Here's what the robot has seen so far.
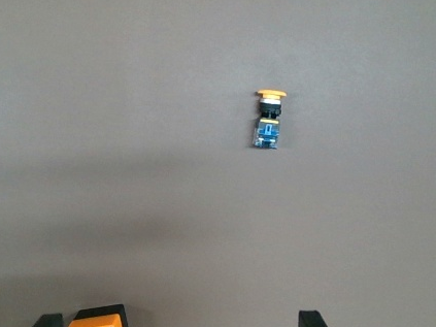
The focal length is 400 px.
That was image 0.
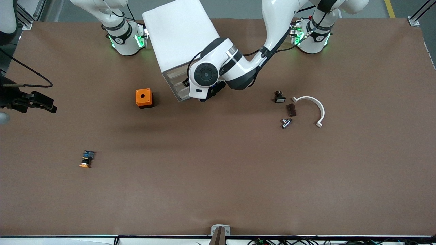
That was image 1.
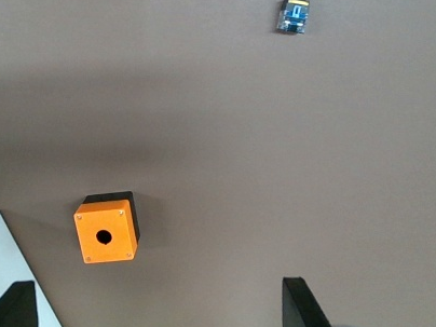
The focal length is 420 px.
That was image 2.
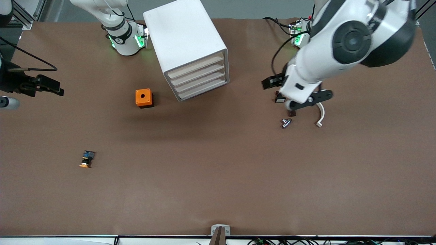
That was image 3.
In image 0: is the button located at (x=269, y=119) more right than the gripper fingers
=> Yes.
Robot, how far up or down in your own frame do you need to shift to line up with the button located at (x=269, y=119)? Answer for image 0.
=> Up: 3.5 inches.
